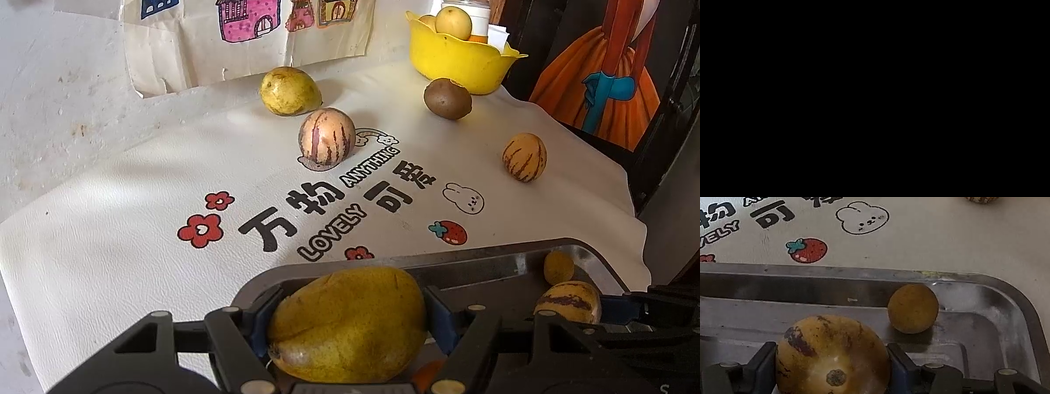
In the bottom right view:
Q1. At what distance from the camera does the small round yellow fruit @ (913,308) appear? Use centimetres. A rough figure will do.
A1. 18 centimetres, roughly.

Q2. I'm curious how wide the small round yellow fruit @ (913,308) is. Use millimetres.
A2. Close to 28 millimetres.

